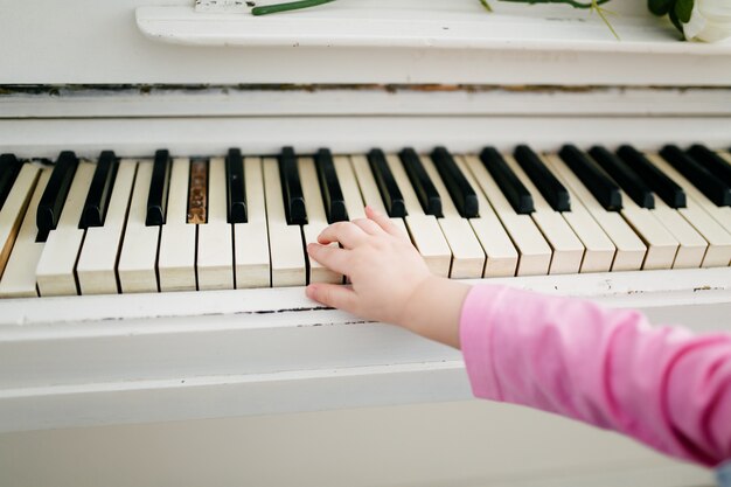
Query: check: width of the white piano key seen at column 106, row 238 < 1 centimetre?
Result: No
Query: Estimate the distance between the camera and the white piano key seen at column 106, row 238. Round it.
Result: 65 centimetres
